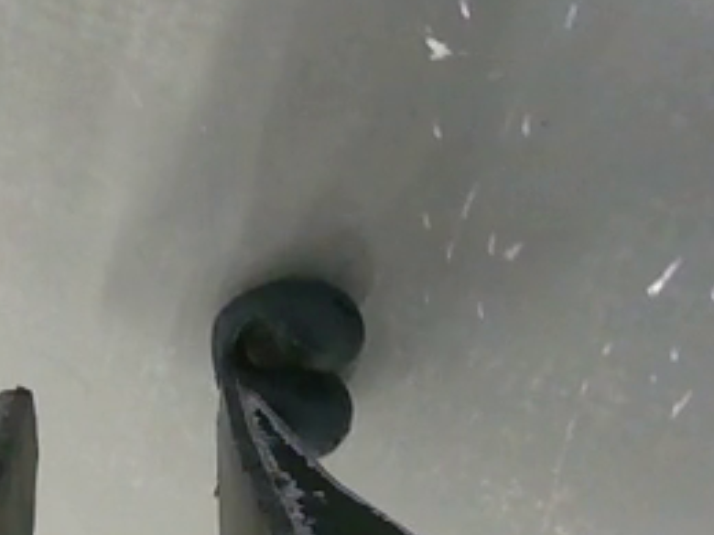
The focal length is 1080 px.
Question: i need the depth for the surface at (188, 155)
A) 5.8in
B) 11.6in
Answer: A

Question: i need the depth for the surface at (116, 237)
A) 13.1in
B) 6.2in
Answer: B

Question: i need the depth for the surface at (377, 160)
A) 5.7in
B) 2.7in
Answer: A

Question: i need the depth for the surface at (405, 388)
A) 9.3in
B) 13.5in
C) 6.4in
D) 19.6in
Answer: C

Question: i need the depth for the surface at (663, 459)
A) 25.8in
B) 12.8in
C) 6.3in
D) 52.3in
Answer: C

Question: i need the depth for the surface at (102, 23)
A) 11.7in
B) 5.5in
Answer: B

